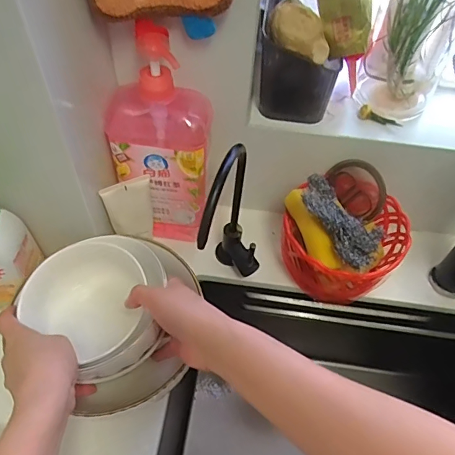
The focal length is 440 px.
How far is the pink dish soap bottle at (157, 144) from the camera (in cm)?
53.2
